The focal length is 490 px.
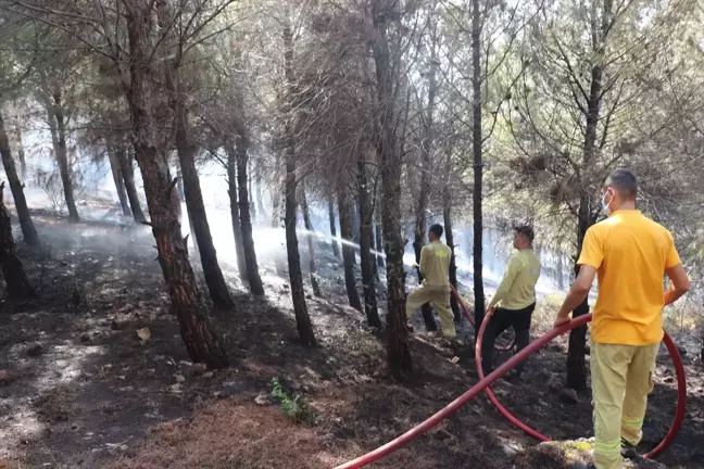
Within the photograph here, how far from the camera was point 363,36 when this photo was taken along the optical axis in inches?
248

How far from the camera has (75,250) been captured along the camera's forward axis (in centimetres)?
1485

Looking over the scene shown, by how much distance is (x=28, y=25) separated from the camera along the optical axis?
660 cm

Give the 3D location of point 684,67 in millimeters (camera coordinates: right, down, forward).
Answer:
(4362, -2185, 6414)

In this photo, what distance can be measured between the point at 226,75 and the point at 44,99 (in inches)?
262

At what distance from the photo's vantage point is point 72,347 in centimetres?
691

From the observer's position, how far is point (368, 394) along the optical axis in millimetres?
5910

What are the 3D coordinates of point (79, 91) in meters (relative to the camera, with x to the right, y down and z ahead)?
(-5.42, -2.85, 9.75)

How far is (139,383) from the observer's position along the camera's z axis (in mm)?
5605

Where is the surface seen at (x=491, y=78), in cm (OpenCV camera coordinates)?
(239, -267, 838)

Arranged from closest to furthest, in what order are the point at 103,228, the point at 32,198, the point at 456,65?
the point at 456,65 → the point at 103,228 → the point at 32,198

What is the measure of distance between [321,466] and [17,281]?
323 inches

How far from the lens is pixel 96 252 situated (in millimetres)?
14844

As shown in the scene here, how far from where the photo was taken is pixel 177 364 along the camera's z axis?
625cm

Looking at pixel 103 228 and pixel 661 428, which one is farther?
pixel 103 228

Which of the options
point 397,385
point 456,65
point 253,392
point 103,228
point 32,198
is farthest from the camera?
point 32,198

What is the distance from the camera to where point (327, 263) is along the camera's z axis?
24.9 meters

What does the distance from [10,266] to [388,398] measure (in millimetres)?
7612

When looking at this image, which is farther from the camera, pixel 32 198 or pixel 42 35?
pixel 32 198

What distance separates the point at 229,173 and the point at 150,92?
6.55 metres

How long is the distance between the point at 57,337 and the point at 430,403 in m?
5.72

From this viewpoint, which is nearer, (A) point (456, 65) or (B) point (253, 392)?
(B) point (253, 392)

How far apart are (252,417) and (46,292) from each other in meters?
7.52
